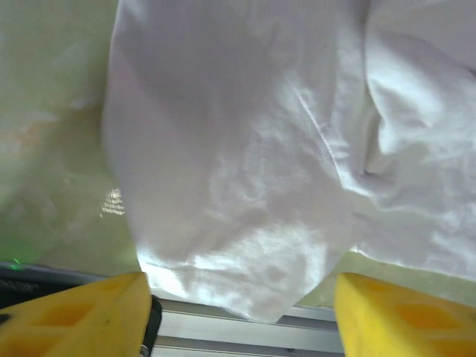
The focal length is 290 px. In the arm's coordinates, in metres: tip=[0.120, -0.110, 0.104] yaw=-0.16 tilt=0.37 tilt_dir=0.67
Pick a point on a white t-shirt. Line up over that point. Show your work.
White t-shirt: at (238, 163)
Where the gripper would land: (204, 192)
Error right in the picture ≈ 0.021 m
Error up in the picture ≈ 0.018 m
Picture right, in the arm's axes = (cos(yaw), sin(yaw)) = (cos(-0.16), sin(-0.16)) = (0.987, -0.159)
Picture up, in the arm's axes = (-sin(yaw), cos(yaw)) = (0.159, 0.987)
Move = error right × picture right + error up × picture up = 0.021 × (0.987, -0.159) + 0.018 × (0.159, 0.987) = (0.024, 0.014) m
Goal = tip + move = (0.120, -0.110) + (0.024, 0.014) = (0.144, -0.096) m
Distance to move = √(0.024² + 0.014²) = 0.028 m
Lined up already (within 0.02 m)? 0.028 ≥ 0.02, so no
